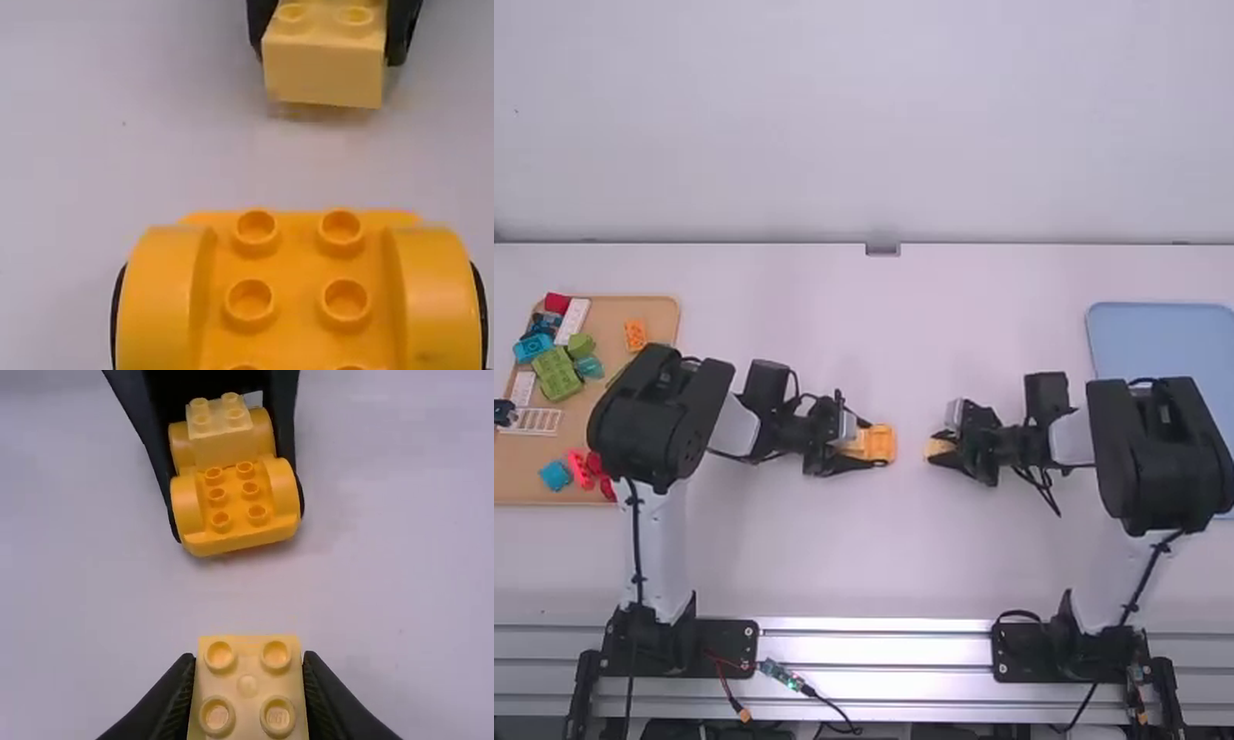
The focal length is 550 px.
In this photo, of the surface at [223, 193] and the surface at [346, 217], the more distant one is the surface at [223, 193].
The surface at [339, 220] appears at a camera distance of 104 millimetres.
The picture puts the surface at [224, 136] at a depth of 159 millimetres.
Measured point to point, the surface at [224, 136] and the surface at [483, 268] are 79 millimetres apart.
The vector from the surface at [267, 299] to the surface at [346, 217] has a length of 24 millimetres.
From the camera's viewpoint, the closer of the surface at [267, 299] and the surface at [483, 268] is the surface at [267, 299].
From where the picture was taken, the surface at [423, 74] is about 173 millimetres away.
